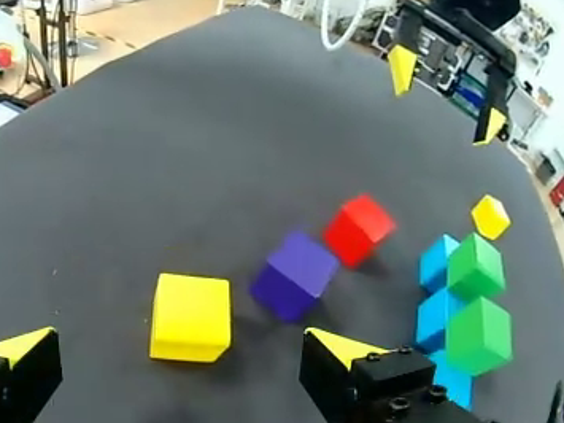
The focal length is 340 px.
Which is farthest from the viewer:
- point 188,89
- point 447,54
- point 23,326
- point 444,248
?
point 447,54

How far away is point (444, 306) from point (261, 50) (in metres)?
0.37

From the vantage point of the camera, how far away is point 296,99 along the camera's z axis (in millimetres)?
340

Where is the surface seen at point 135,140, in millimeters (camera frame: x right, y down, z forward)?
(-102, -52, 219)

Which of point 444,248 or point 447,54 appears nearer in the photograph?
point 444,248

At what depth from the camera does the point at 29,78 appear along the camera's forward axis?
1.35 m

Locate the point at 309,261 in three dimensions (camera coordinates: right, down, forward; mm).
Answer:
(14, 25, 166)

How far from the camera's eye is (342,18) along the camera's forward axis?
139.77 inches

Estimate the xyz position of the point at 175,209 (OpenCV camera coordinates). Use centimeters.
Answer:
(-6.4, -0.2, 19.4)

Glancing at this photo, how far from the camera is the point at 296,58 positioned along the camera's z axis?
42.7 centimetres

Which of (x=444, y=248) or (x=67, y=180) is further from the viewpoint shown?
(x=444, y=248)

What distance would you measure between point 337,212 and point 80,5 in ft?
9.45

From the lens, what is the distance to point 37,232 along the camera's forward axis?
0.15m

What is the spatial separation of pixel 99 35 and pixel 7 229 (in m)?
2.43

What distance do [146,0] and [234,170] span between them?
11.058 feet

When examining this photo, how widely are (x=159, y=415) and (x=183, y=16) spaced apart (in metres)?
3.10

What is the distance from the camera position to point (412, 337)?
0.654ft

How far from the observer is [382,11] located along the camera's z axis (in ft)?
10.81

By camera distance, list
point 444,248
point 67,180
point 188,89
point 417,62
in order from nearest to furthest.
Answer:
point 67,180 < point 444,248 < point 417,62 < point 188,89

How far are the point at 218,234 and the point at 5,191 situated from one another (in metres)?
0.14

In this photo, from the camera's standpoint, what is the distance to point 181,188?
20.6cm

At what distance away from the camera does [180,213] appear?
0.19 metres

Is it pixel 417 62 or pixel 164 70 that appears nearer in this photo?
pixel 417 62
